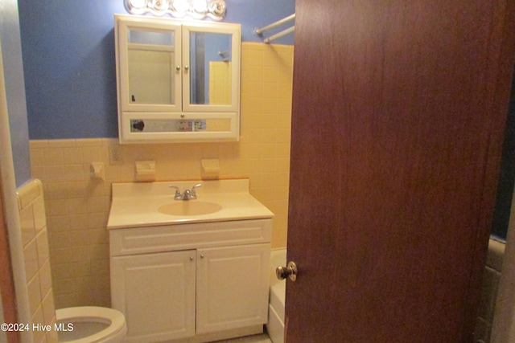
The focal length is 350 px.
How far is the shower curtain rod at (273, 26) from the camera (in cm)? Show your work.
Edge pixels: (254, 33), (295, 16)
Physical span ~ 27.1 cm
Span in pixels = sqrt((295 - 254)**2 + (33 - 16)**2) = 44 px
Distance from the camera = focal length * physical span / span in pixels = 350 * 27.1 / 44 = 215.6 cm
